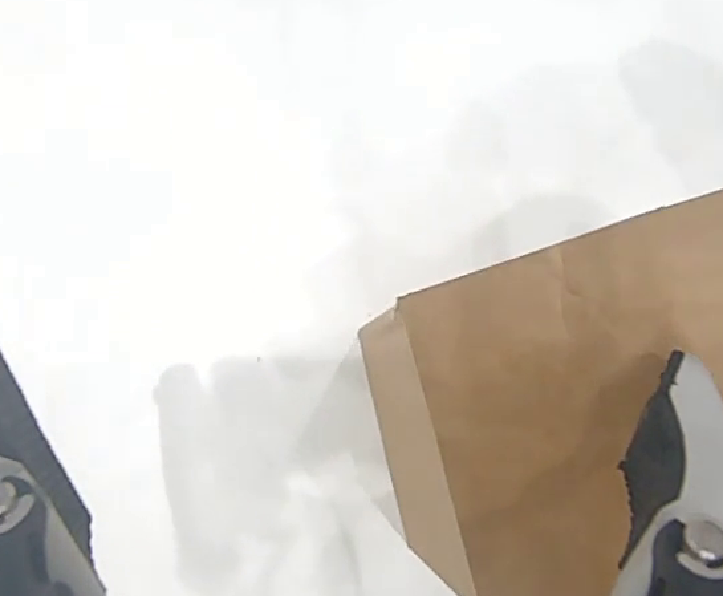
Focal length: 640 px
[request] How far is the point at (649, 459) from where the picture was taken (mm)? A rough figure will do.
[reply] about 105 mm
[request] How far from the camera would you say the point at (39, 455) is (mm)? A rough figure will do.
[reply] about 95 mm
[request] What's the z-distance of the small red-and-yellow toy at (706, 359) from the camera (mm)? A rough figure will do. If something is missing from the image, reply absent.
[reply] absent
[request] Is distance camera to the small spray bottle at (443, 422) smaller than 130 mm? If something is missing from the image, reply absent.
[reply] absent
